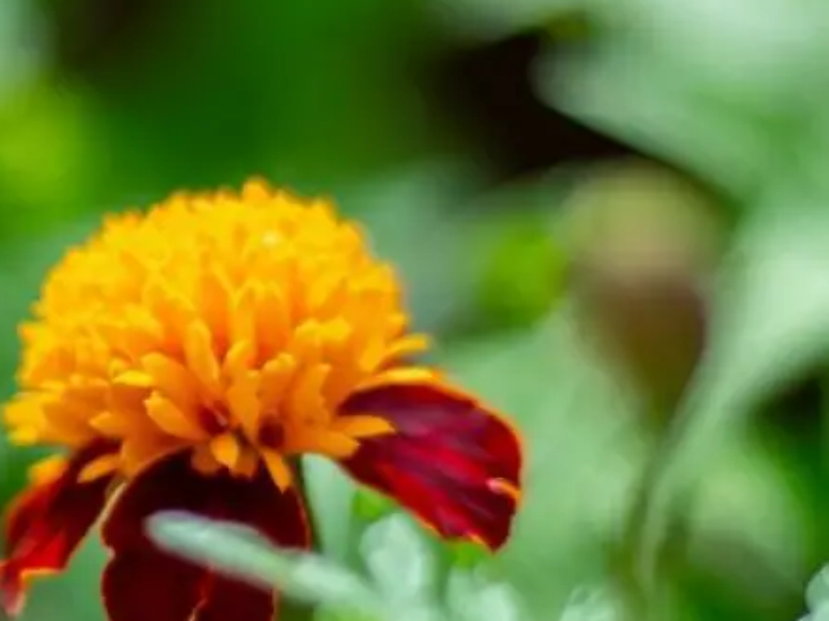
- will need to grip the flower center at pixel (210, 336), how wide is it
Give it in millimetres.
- 31 mm
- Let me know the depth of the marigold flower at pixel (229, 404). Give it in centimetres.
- 32 cm
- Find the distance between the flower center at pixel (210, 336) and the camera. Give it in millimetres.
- 321 mm
